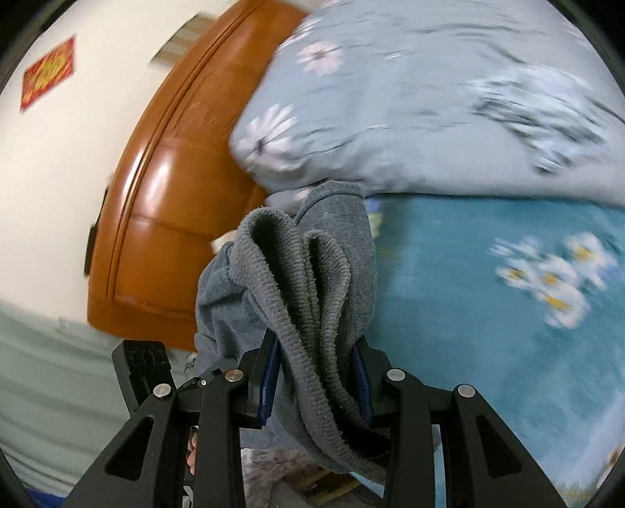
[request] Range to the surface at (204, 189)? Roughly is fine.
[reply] 72 centimetres
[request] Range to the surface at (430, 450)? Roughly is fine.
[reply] 4 centimetres
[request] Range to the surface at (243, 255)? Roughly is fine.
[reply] 10 centimetres
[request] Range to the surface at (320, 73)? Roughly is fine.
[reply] 54 centimetres
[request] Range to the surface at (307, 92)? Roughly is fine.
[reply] 55 centimetres
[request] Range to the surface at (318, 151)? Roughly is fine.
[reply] 53 centimetres
